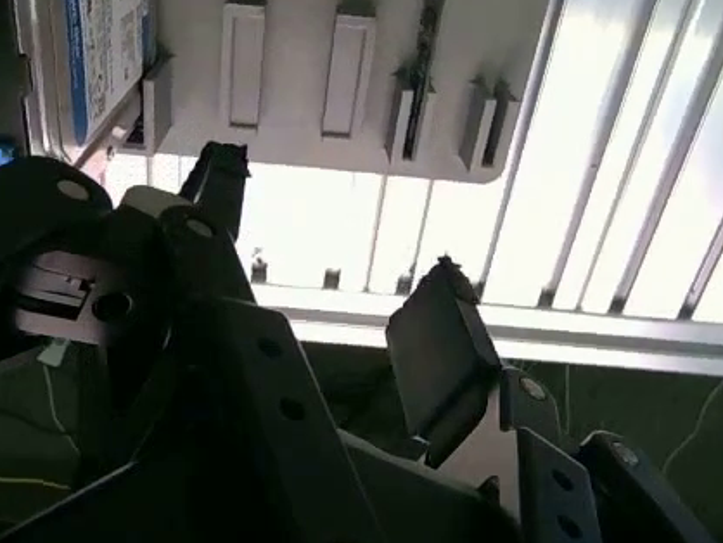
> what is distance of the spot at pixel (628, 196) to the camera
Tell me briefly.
Its depth is about 36.2 centimeters.
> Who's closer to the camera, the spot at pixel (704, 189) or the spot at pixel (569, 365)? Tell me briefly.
That would be the spot at pixel (704, 189).
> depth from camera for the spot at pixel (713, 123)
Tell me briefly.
34.4 centimeters, roughly.
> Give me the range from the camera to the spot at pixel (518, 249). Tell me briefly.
Maybe 37.6 centimeters.
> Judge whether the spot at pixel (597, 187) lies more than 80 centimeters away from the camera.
no
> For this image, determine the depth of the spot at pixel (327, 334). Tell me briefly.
39.6 centimeters from the camera.
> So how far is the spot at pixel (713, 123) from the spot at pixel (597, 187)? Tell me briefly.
Just about 5.8 centimeters.
